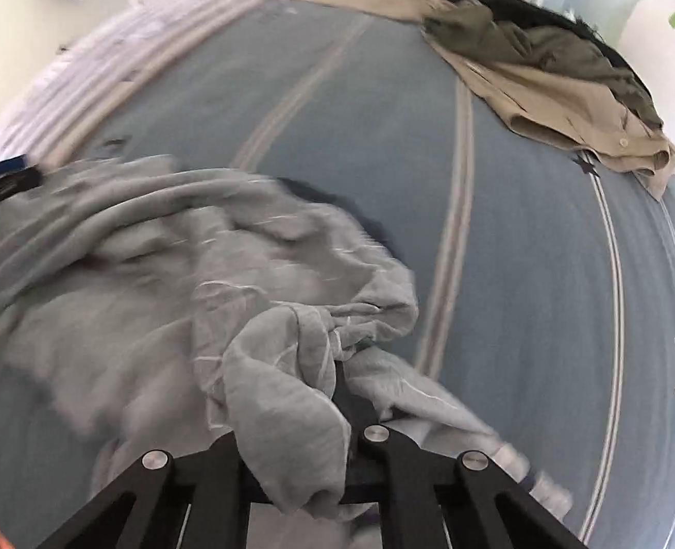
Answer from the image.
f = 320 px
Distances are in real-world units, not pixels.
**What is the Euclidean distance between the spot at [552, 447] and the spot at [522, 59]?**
Somewhere around 49.3 cm.

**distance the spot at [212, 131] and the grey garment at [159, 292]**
approx 18.8 cm

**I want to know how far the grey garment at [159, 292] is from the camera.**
I'd estimate 18.2 cm.

